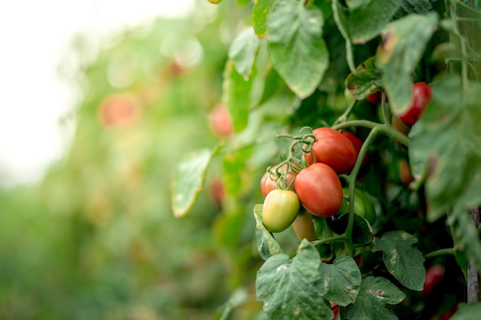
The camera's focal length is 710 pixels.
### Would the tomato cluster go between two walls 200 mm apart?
Yes.

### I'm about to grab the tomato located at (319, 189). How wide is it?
Best guess: 47 mm.

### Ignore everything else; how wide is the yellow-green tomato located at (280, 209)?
It's about 37 mm across.

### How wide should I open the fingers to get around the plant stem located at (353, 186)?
Maybe 7 mm.

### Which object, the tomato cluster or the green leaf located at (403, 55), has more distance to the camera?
The farther one is the tomato cluster.

